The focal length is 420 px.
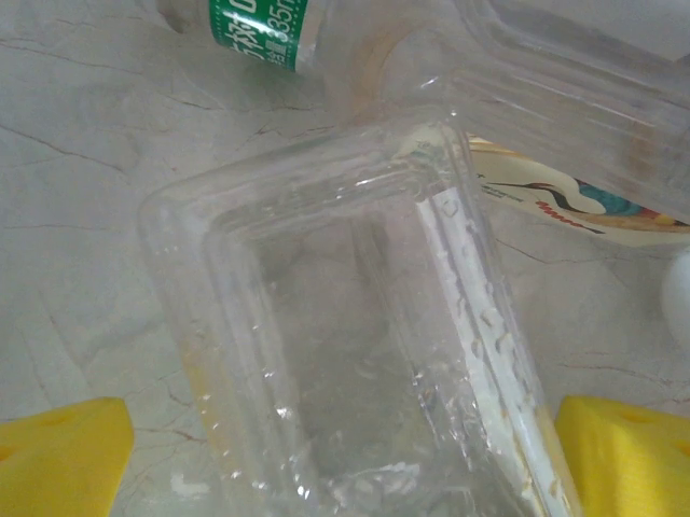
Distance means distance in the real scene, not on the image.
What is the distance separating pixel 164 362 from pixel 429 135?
93 mm

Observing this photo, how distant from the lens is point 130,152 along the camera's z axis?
0.112 metres

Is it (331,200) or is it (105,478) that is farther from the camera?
(331,200)

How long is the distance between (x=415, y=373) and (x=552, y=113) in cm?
7.8

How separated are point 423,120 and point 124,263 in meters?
0.087

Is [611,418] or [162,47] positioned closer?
[611,418]

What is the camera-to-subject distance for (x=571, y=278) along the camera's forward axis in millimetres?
130

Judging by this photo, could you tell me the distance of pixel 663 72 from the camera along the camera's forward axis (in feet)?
0.447

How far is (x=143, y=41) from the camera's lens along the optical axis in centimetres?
11.3

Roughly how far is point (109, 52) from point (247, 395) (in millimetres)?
99

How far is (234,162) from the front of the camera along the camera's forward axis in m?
0.116

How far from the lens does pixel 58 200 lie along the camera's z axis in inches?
4.26

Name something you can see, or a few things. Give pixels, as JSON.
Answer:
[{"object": "crushed clear bottle", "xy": [345, 357]}]

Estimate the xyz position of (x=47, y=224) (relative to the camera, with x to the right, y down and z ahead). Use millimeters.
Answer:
(-75, -9, 108)

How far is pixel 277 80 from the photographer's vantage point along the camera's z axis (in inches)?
4.67

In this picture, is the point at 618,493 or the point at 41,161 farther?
the point at 41,161

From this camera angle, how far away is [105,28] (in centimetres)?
11.2

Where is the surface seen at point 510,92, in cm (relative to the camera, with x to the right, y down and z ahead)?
(4.4, -4.3, 10.7)
